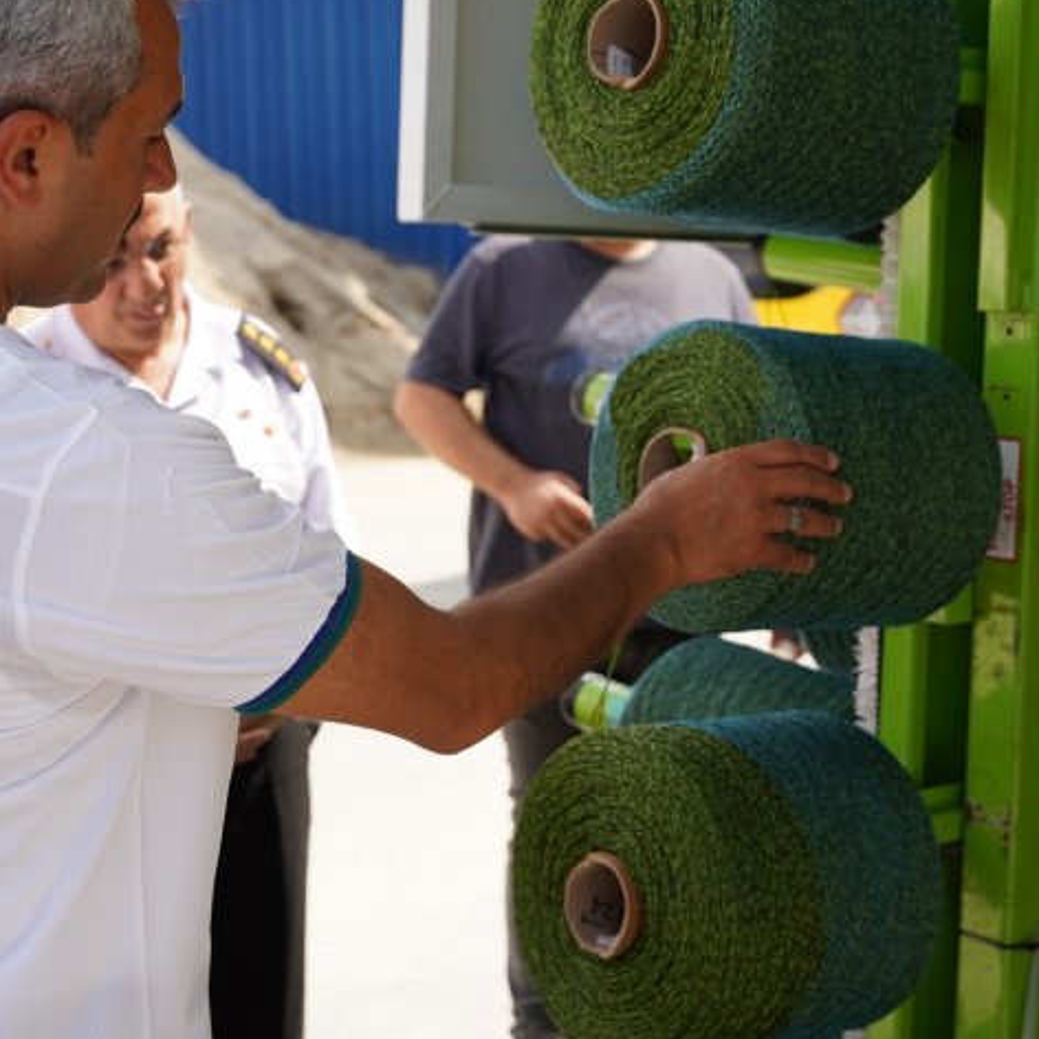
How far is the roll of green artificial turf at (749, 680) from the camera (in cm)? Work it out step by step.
Endpoints: (627, 696), (852, 690)
Actual size ~ 29.0 cm
Apparent size = sqrt((852 - 627)**2 + (696 - 690)**2) = 225 px
Focal length ~ 1930 px
Depth = focal length * actual size / apparent size = 1930 * 29.0 / 225 = 248.8 cm
